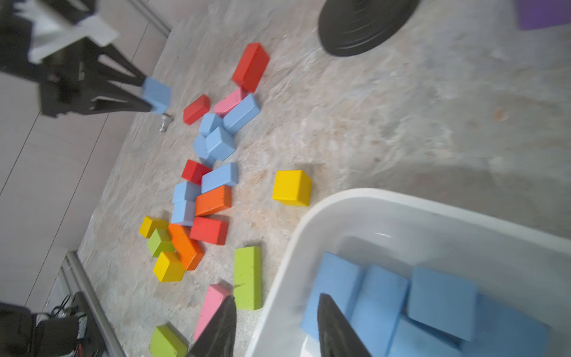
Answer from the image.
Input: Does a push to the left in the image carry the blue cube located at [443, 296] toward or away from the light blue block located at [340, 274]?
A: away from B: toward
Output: B: toward
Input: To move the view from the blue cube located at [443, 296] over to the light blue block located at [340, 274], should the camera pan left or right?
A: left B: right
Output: A: left
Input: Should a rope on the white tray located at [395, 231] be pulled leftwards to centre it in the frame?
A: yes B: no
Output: A: yes
